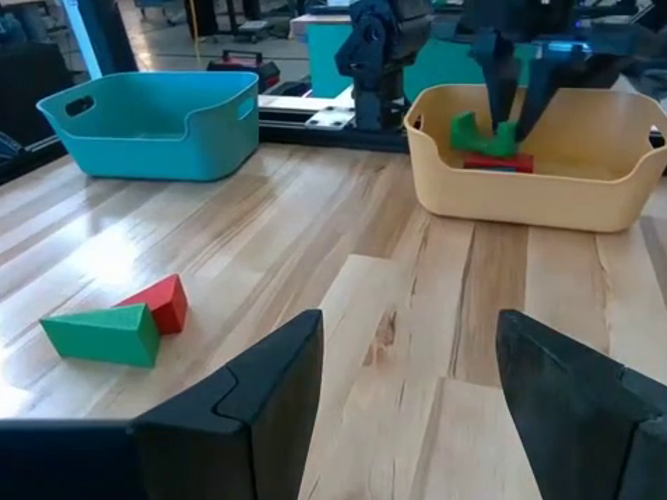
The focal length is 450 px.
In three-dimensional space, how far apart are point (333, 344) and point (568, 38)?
Approx. 29.5 centimeters
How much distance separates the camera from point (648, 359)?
Approx. 24.0 centimeters
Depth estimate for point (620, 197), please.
Approx. 31.7 centimeters
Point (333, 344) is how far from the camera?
Approx. 27.6 centimeters
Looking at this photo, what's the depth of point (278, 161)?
Approx. 52.0 centimeters
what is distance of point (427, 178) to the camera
Approx. 37.1 centimeters
